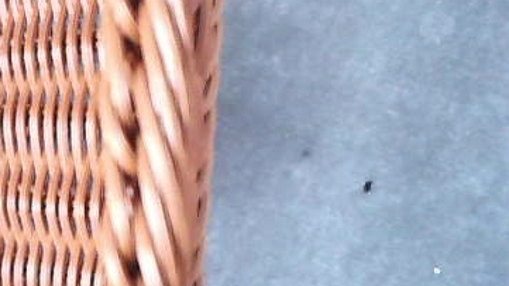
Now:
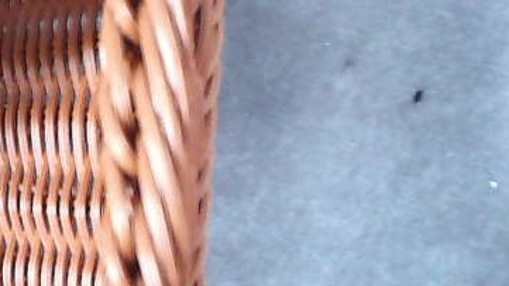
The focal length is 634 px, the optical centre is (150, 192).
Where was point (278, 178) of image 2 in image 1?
[241, 257]
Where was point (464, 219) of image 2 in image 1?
out of view
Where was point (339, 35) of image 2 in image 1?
[296, 128]
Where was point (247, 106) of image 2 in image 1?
[214, 189]
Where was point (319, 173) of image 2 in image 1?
[279, 255]
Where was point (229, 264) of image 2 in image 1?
out of view
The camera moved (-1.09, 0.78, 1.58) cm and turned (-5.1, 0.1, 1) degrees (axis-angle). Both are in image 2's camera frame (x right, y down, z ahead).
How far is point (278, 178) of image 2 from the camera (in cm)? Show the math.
In image 1: (241, 257)
Lens distortion: small
Corrected for the turn = (241, 257) rotated by (5.1, -0.1, -1) degrees = (240, 199)
Parallax in x = 240 − 278 = -38 px
Pixels from centre = 240 − 150 = 90 px
Depth = (focal length × move right − pixels from centre × move ahead) ÷ parallax = (634 × (-1.09) − 90 × 1.58) ÷ (-38) = (-691.06 − 142.2) ÷ (-38) = -833.26 ÷ (-38) = 21.9 cm
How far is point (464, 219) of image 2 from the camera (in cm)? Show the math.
In image 1: out of view, so can't triangulate
Depth by eye ≈ 19.5 cm
